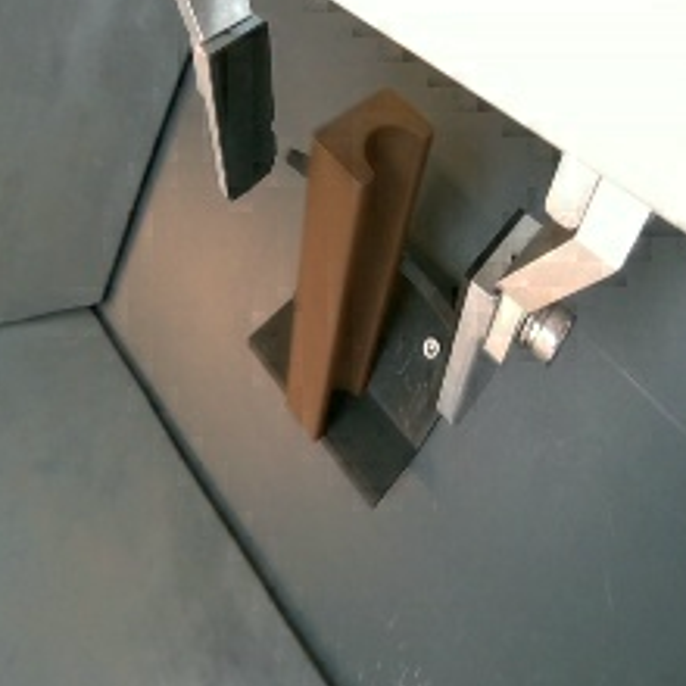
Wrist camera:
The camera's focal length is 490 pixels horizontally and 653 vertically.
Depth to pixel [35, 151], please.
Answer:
About 39.5 centimeters from the camera.
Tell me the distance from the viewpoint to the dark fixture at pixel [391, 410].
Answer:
31.6 centimeters or so.
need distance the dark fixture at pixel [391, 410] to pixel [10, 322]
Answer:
It's about 37.8 centimeters.
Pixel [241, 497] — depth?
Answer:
I'd estimate 38.7 centimeters.
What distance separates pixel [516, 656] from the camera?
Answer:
Approximately 29.1 centimeters.
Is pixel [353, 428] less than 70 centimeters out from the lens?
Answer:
yes
